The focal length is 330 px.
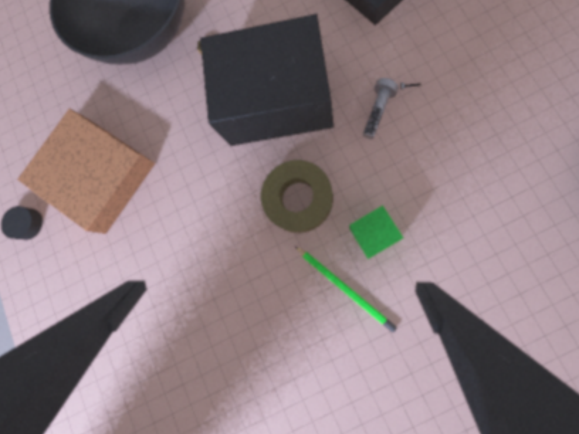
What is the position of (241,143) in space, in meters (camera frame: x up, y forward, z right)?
(0.074, 0.346, -0.047)

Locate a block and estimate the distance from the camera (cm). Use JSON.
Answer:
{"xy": [375, 231], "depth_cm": 27.9}

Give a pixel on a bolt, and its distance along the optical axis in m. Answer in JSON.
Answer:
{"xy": [383, 94], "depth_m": 0.312}

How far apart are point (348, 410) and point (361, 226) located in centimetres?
16.4

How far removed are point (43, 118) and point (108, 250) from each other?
0.174 metres

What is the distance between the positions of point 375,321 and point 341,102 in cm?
21.5

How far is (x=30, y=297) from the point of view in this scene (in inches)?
14.27

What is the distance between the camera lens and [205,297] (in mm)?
330

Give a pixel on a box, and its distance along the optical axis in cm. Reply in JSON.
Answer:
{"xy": [267, 81], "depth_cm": 29.0}

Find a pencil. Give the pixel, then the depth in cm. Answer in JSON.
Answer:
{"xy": [348, 291], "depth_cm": 30.1}

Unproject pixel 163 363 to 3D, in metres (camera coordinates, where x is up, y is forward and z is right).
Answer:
(-0.140, 0.327, -0.118)

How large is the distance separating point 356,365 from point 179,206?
0.230 meters

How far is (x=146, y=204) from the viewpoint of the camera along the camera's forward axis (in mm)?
356

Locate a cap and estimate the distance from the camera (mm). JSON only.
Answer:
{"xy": [21, 223], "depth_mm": 361}

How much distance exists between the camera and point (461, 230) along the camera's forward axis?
29.8 cm

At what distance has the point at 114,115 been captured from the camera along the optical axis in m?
0.379

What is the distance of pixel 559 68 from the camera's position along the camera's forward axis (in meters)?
0.304

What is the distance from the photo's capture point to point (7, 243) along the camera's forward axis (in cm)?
37.7

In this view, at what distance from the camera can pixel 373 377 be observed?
0.292 metres
